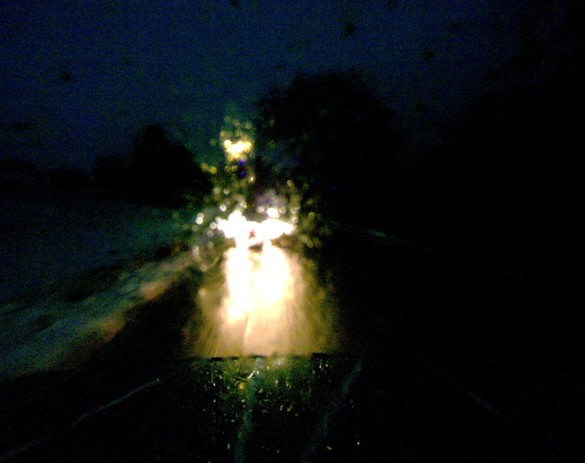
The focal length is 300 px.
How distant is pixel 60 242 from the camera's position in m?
11.8

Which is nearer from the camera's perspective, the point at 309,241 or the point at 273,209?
the point at 273,209

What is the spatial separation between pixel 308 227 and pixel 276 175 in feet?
177

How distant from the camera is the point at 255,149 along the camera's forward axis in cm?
3479

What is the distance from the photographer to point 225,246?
37.5 ft

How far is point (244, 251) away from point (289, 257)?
1943mm

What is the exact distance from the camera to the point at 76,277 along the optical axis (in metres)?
7.19

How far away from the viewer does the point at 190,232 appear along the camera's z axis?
1921 centimetres

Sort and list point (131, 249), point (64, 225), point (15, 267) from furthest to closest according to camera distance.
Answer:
point (64, 225), point (131, 249), point (15, 267)

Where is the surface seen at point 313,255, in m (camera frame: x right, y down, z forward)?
(0.61, 0.71, 9.53)

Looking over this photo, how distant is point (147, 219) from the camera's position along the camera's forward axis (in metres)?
26.2

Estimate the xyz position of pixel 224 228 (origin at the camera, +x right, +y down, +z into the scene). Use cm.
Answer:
(-430, -19, 1872)

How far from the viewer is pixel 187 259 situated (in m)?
8.55

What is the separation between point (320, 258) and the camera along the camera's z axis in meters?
8.95

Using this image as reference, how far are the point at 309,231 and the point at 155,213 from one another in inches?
952

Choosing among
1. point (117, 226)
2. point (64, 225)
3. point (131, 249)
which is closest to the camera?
point (131, 249)

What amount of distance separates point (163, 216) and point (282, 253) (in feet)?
85.9

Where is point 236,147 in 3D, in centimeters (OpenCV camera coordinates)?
(-482, -711, 2492)

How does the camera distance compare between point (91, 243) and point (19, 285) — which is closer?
point (19, 285)

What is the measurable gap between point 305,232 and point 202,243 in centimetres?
587

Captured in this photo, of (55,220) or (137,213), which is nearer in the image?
(55,220)

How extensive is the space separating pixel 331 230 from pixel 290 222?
592 cm

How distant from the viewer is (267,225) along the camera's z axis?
36.4 ft
